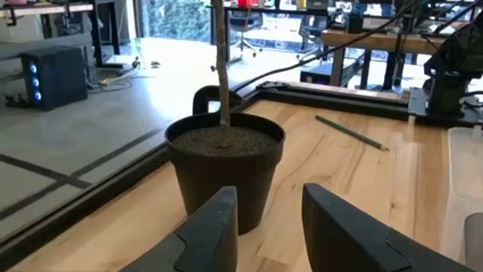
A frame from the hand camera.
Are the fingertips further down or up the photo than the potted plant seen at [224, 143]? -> down
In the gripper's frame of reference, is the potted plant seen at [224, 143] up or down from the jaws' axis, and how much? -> down by 0.081 m
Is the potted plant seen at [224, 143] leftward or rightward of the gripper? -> left
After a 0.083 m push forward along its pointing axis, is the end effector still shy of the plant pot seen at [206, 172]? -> yes
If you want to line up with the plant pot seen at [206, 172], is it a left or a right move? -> left
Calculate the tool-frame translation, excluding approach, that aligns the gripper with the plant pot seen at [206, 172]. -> left by 0.036 m, then down by 0.088 m
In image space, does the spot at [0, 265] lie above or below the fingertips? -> below
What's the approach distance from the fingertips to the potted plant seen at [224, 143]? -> 0.259 m
